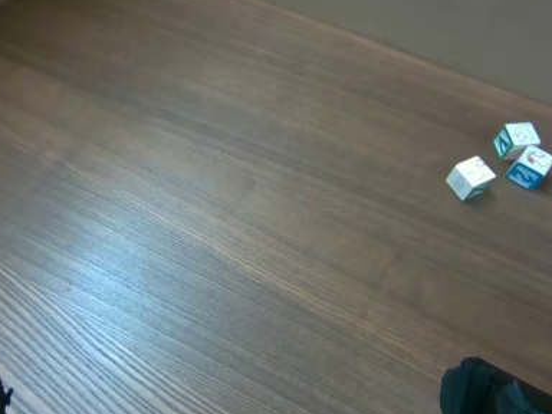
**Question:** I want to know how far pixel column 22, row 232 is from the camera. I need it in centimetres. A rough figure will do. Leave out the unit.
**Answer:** 46

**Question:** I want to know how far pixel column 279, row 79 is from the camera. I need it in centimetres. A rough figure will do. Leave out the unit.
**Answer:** 60

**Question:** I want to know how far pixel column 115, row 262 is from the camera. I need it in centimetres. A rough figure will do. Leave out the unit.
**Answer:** 46

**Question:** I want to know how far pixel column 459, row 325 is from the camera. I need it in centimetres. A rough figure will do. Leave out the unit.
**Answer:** 45

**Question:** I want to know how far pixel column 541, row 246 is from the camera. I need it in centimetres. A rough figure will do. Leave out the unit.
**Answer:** 51

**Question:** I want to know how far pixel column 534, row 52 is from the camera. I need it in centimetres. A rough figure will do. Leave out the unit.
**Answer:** 58

